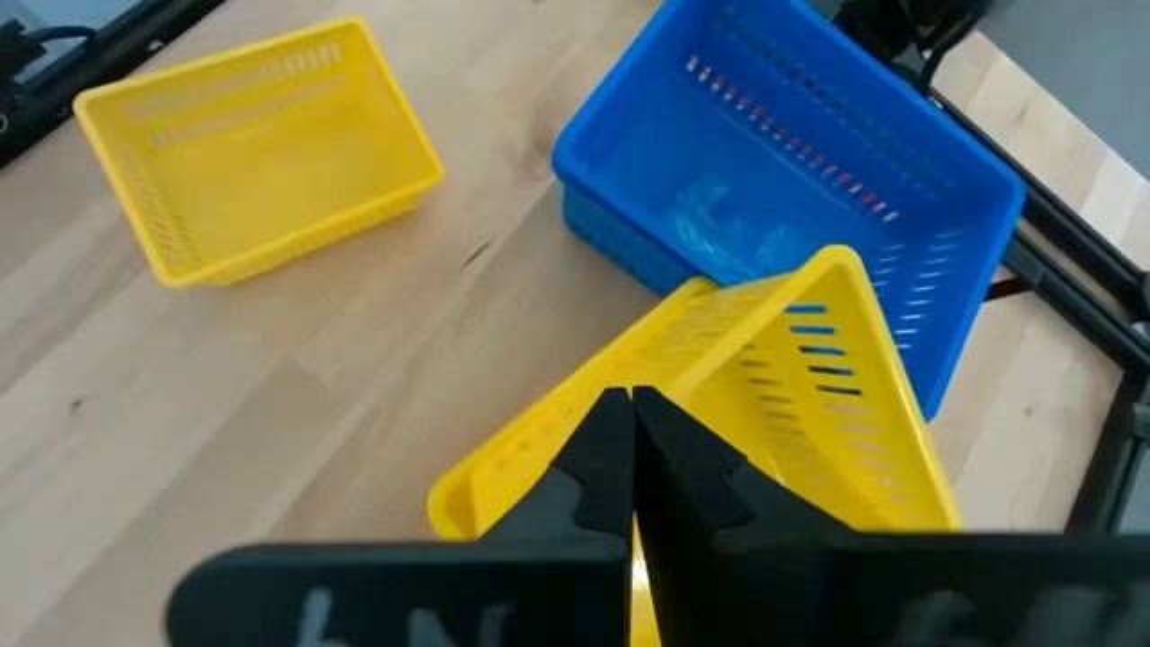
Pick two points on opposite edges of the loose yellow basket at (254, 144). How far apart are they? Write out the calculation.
True size ≈ 15.4 cm
Edge pixels: (120, 204), (399, 89)
Apparent size = √((399 − 120)² + (204 − 89)²) = 302 px
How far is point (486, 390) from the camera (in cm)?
36.5
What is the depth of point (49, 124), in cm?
34.2
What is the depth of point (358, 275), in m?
0.362
